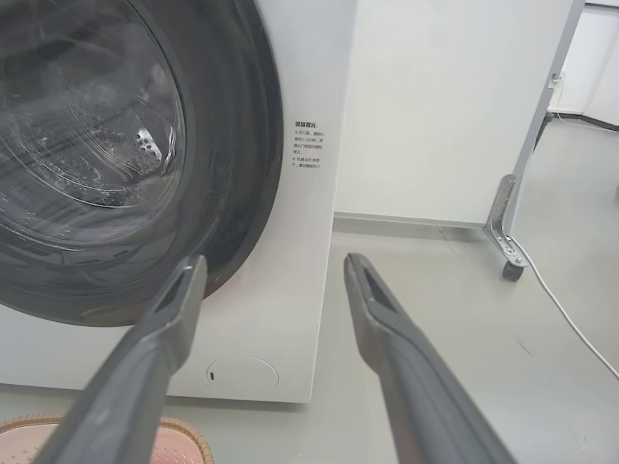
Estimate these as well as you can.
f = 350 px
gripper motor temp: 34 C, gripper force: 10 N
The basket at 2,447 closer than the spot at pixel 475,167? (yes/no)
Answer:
Yes.
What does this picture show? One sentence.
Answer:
It shows a gripper's two grey fingers in front of a white front-loading washing machine on a grey floor.
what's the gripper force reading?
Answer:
The gripper force reads 10 N.
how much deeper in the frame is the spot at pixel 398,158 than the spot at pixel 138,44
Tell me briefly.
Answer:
Approximately 68.4cm.
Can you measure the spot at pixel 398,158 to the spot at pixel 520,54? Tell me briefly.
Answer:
Close to 36.9cm.
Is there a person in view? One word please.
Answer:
No
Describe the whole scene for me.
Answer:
A white front-loading washing machine with a dark round door fills the left side, and two grey gripper fingers reach in from the bottom. Part of a pink basket with a tan rim shows at the lower left. On the right there's a white panel on a metal frame with a caster, and a white cable runs across the grey floor.
